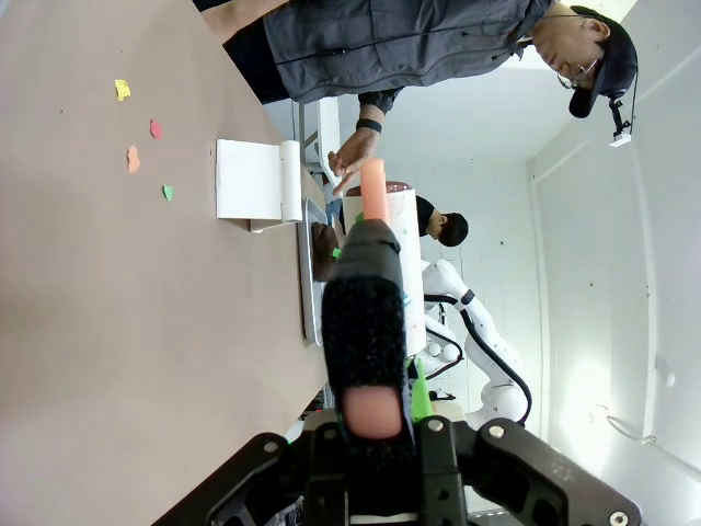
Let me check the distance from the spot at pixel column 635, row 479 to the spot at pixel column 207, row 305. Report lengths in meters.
3.067
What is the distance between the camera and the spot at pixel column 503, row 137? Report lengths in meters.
3.601
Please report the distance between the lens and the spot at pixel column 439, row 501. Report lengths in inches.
3.0
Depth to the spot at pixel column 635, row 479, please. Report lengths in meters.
2.099
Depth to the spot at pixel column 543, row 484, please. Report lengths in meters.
0.078
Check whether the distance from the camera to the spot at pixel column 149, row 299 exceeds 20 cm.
yes
